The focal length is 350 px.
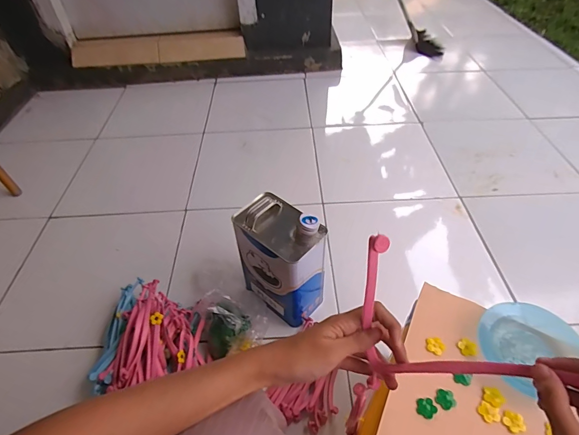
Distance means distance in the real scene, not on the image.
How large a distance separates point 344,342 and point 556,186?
0.995 meters

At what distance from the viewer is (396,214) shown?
0.982 metres

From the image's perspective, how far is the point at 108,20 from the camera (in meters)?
1.366

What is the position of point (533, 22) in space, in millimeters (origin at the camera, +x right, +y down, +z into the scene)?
(1542, -1233, 2231)

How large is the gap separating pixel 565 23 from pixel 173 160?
2.489m

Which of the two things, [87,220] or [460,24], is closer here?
[87,220]

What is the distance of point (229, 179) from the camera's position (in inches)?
47.05

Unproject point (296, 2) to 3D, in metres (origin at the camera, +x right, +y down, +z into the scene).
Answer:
(0.028, -0.834, 1.366)

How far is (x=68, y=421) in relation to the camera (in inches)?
9.92

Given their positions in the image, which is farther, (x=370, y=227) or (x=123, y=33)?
(x=123, y=33)

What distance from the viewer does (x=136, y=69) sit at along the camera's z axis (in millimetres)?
1438

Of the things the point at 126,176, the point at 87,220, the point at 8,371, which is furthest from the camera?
the point at 126,176

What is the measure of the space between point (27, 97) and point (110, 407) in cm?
153.5

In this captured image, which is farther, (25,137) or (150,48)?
(150,48)

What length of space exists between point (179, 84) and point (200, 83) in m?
0.088

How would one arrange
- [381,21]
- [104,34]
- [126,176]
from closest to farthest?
[126,176], [104,34], [381,21]

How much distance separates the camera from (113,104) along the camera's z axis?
54.99 inches

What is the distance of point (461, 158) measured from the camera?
1.104 metres

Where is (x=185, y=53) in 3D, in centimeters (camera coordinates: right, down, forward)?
(-42.6, -66.8, 144.0)

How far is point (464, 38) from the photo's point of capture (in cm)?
208.2

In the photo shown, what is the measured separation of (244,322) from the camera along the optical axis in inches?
26.48

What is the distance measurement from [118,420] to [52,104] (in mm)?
1526

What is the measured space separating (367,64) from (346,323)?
1.655m
